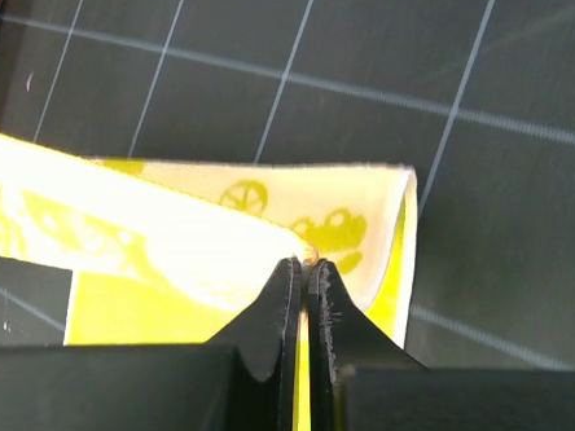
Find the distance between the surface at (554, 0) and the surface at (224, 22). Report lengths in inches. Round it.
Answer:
8
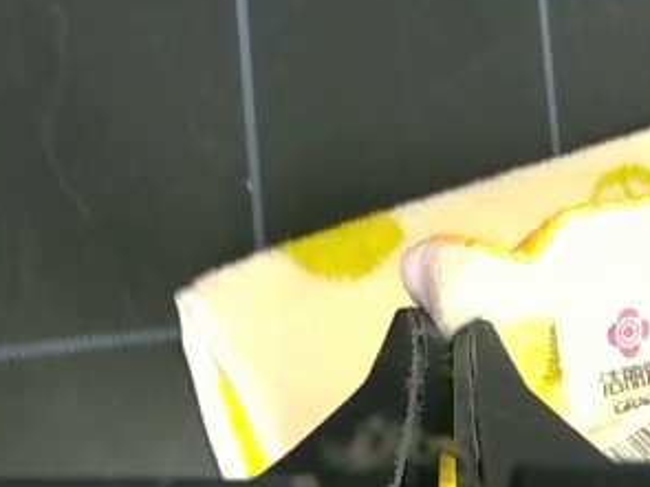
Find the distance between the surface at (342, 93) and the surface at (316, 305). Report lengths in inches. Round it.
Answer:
3
